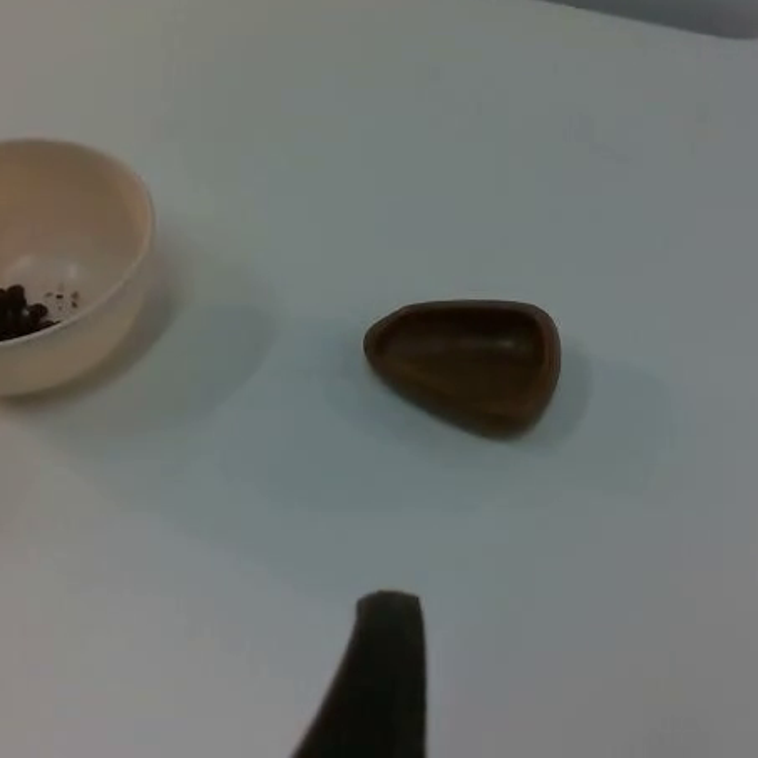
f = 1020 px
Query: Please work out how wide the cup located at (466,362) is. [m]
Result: 0.088
